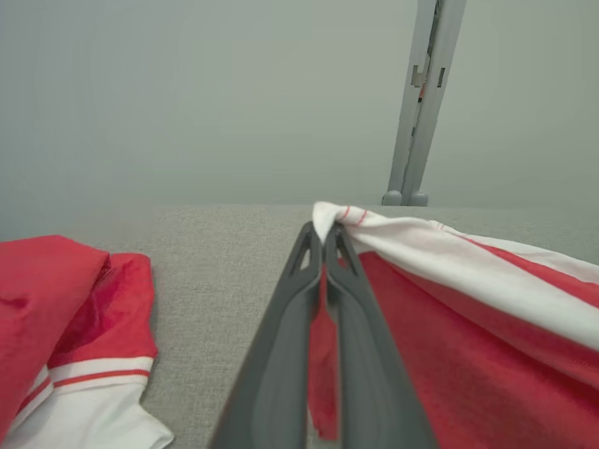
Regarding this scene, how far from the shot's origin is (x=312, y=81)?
0.541 m

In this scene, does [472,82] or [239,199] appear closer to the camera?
[472,82]

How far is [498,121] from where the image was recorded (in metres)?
0.578

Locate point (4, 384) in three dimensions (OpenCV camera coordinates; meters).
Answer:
(-0.145, 0.079, 0.149)

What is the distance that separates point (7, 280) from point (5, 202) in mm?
672

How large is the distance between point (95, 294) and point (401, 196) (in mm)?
601

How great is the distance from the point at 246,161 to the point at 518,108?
549 mm

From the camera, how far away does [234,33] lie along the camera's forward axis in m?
0.499

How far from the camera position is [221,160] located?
622 millimetres

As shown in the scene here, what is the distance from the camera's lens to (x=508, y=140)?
0.598m

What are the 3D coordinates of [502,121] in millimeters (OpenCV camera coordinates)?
(406, -205, 578)

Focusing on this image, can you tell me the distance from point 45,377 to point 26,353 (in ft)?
0.078

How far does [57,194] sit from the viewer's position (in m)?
0.658

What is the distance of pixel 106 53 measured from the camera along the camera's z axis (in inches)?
20.09

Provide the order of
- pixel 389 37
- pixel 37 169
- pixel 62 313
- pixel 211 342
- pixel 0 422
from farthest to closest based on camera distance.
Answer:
pixel 37 169 > pixel 389 37 > pixel 211 342 > pixel 62 313 > pixel 0 422

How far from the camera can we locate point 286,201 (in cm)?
67.5

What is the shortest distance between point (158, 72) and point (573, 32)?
738 millimetres

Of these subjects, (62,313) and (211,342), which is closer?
(62,313)

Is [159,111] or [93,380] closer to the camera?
[93,380]

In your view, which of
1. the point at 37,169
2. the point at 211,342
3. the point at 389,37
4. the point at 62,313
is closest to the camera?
the point at 62,313

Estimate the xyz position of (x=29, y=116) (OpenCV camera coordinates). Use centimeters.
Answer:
(-50.6, -20.3, 56.5)

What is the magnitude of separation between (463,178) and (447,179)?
3.6 cm

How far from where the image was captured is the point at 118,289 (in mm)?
239
